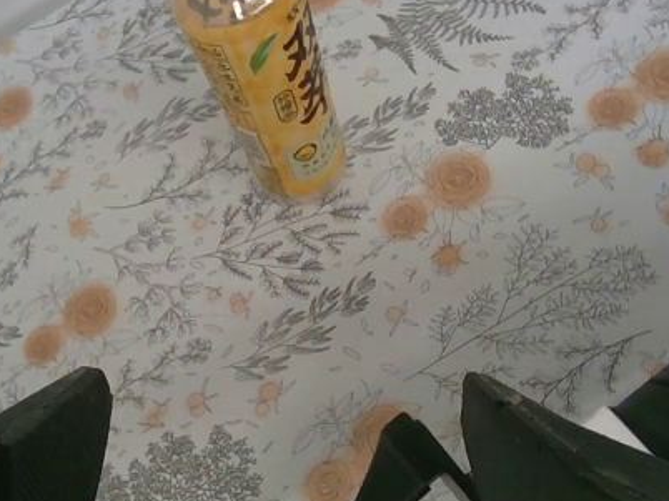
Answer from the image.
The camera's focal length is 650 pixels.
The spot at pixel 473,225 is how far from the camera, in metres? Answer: 0.42 m.
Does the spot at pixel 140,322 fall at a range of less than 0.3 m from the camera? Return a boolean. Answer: False
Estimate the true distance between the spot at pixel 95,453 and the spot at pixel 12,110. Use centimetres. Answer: 47 cm.
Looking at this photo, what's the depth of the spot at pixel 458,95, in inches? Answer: 18 in.
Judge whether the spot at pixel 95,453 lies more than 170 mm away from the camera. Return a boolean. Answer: False
